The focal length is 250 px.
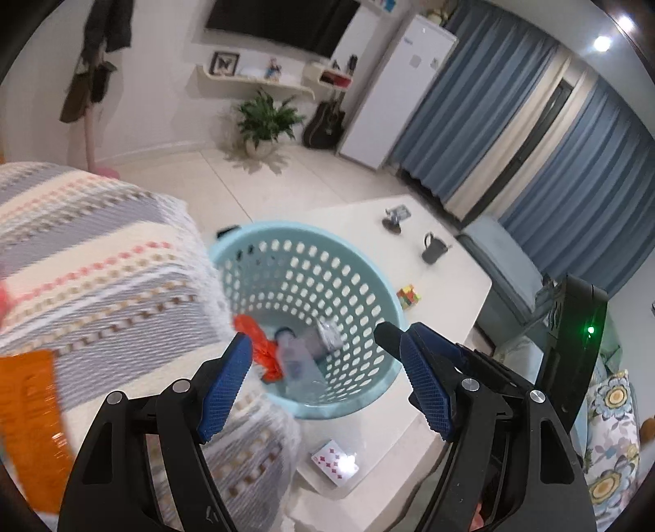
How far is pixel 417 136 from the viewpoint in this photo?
2.335m

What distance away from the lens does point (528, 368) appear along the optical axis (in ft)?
2.793

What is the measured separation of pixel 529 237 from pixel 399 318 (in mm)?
2443

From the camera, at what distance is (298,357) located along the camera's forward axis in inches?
17.19

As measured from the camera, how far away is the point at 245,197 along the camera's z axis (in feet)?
4.687

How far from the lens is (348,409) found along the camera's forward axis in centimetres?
22.7

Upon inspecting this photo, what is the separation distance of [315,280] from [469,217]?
95.94 inches

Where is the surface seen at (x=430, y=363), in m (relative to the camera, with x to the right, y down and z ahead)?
(0.039, 0.035, 0.086)

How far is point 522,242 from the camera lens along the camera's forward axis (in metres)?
1.922

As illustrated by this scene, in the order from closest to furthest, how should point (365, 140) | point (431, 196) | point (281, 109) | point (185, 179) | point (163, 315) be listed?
1. point (163, 315)
2. point (185, 179)
3. point (281, 109)
4. point (365, 140)
5. point (431, 196)

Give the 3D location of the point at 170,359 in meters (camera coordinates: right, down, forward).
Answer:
(-0.099, 0.056, 0.130)

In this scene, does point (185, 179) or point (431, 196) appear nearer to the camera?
point (185, 179)

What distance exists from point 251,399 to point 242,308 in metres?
0.309

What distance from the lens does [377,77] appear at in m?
1.773

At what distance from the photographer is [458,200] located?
7.439 ft

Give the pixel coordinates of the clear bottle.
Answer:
(301,362)

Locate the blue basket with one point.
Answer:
(356,381)

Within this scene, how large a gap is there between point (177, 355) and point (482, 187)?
2.648 m

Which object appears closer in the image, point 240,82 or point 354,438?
point 354,438
